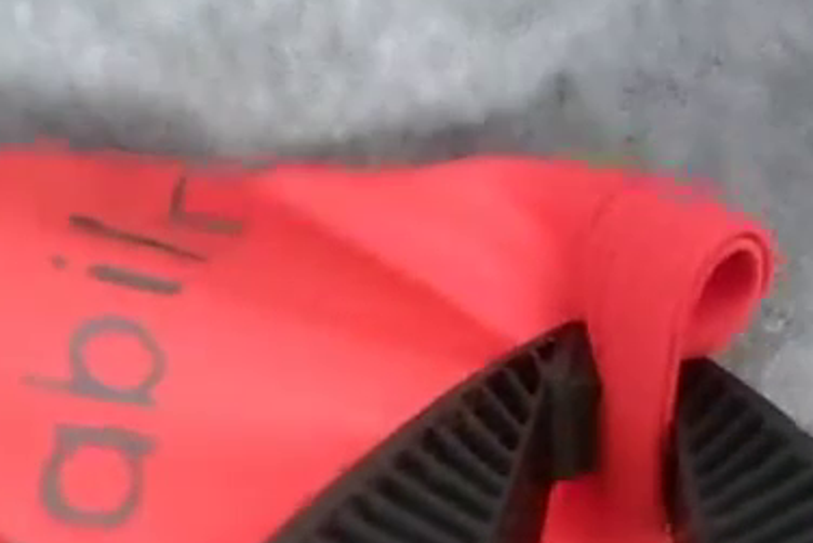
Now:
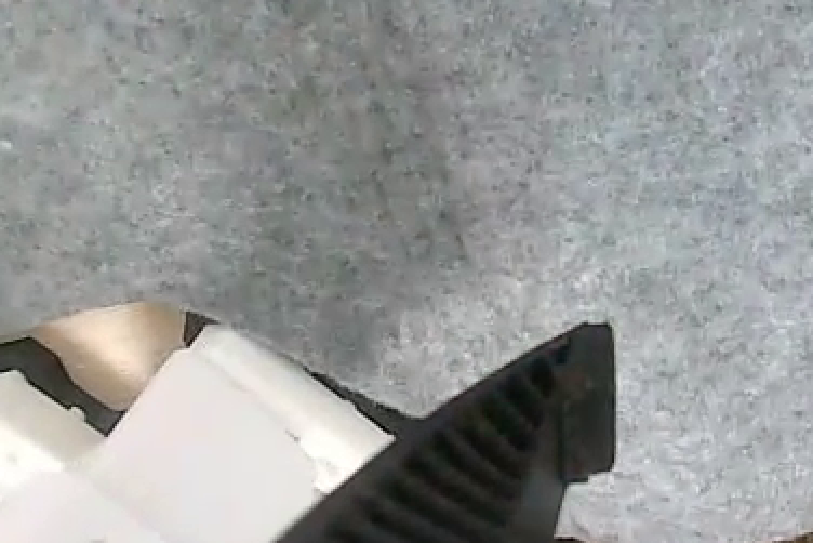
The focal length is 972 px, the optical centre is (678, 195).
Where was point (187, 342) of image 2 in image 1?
out of view
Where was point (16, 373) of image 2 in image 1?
out of view
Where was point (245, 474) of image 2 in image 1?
out of view
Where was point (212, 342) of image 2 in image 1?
out of view
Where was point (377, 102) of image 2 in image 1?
out of view
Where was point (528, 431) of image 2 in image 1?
on the gripper
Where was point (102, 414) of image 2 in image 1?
out of view
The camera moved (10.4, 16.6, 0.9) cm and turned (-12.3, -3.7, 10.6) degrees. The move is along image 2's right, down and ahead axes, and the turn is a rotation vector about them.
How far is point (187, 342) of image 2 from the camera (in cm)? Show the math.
In image 1: out of view, so can't triangulate
Depth ≈ 22.8 cm
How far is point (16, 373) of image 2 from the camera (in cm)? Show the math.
In image 1: out of view, so can't triangulate
Depth ≈ 23.0 cm
